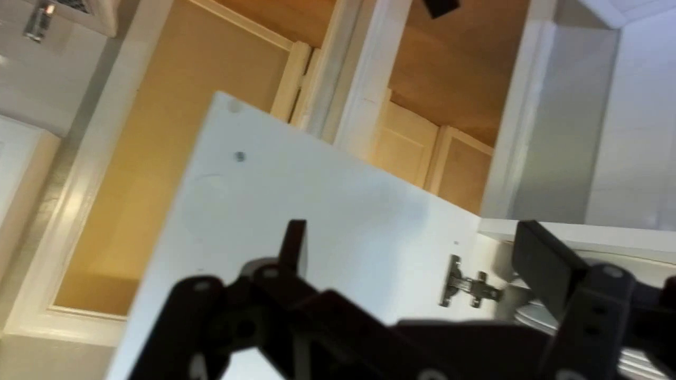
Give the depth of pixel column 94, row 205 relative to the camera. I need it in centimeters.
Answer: 157.2 centimeters
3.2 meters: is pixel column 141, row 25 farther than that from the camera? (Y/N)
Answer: N
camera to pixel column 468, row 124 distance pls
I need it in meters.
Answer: 3.404 meters
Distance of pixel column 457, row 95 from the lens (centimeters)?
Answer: 296.6 centimeters
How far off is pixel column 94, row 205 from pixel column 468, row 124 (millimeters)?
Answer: 2881 millimeters
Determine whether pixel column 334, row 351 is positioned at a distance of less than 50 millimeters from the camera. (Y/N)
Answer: N
